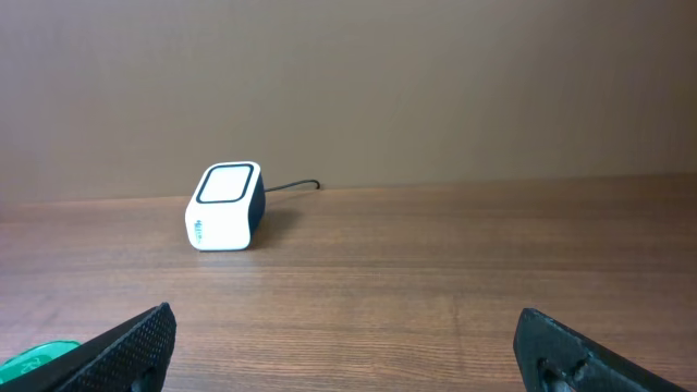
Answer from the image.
closest to cam between the surface at [680, 48] and the surface at [121, 71]? Pretty sure it's the surface at [680, 48].
Could you estimate how far the surface at [41, 66] is from the camera? (in cm) 59.9 cm from the camera.
depth of the surface at [562, 296]
(in cm) It's 34.9 cm away.
Roughly how far is the surface at [543, 51] from the surface at [512, 112] in the actual scene? (in cm) Around 9.5 cm.
What's the straight distance from the surface at [562, 296] over to the surface at [121, 71]? (in cm) My estimate is 71.1 cm.
Depth to the surface at [543, 51], please. (in cm) About 51.7 cm from the camera.
how far away is the surface at [563, 167] from the camera in this shot
(in cm) It's roughly 59.1 cm from the lens.
How far are the surface at [680, 48] and the surface at [563, 167] from each other? (in cm) approx 21.5 cm
